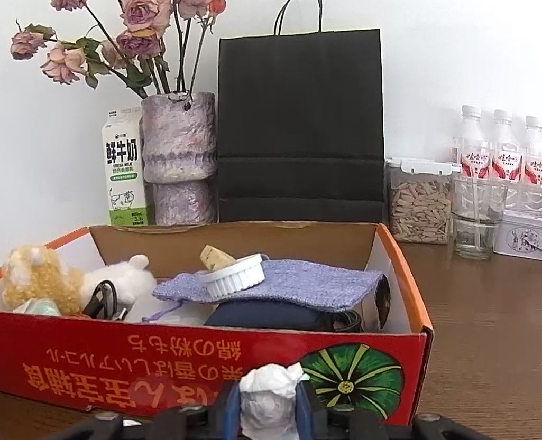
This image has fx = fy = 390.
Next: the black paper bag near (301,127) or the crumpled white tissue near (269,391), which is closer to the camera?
the crumpled white tissue
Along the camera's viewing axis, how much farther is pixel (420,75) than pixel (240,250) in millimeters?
219 mm
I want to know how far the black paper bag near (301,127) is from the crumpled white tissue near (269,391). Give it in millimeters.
511 mm
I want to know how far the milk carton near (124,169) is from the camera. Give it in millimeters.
674 mm
